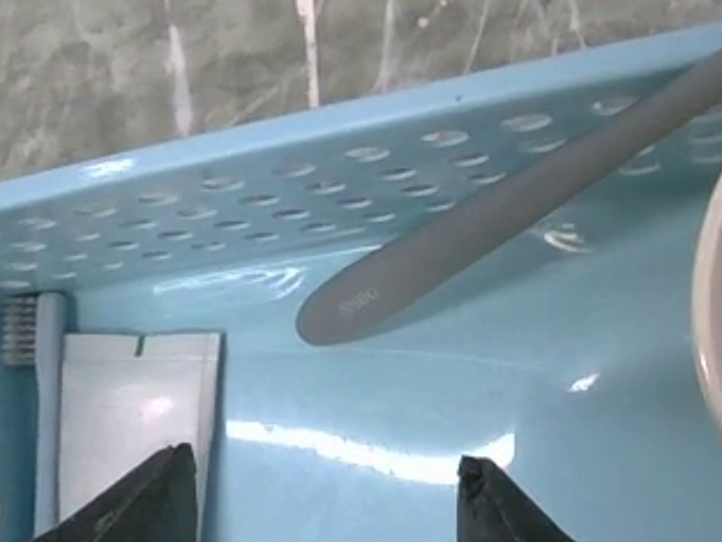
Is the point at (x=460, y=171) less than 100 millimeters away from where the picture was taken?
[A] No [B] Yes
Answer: A
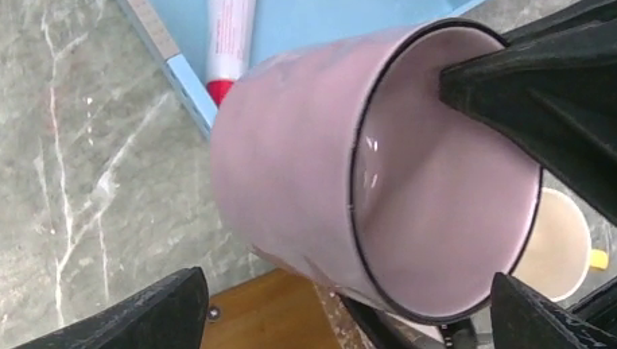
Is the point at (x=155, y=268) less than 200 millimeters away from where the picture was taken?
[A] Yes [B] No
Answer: B
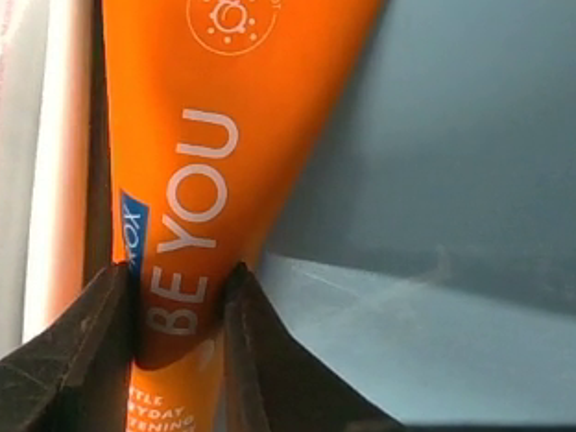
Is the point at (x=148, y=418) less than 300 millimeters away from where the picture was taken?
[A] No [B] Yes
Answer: B
